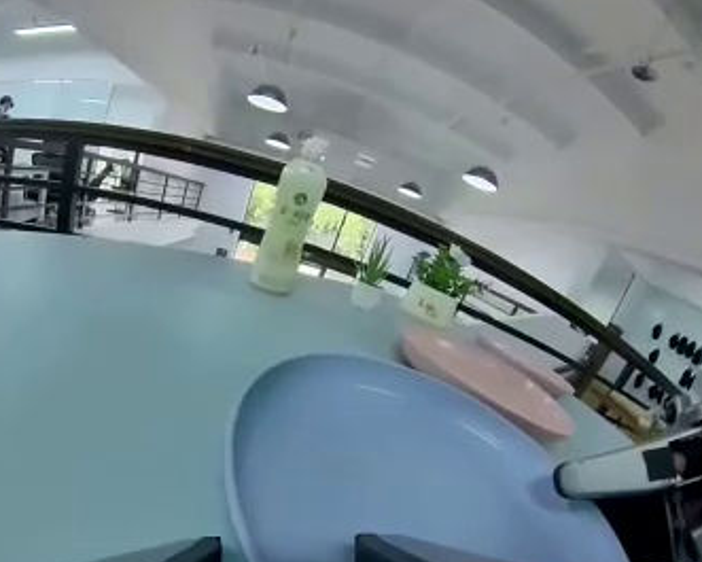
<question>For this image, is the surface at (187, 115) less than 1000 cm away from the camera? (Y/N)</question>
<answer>Y</answer>
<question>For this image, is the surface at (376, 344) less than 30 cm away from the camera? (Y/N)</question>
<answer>N</answer>
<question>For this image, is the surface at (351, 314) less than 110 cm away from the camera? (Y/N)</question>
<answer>Y</answer>
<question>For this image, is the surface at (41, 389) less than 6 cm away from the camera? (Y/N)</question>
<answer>N</answer>
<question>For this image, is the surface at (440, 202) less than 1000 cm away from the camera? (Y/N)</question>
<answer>Y</answer>
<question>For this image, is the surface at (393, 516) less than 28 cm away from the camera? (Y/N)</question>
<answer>Y</answer>
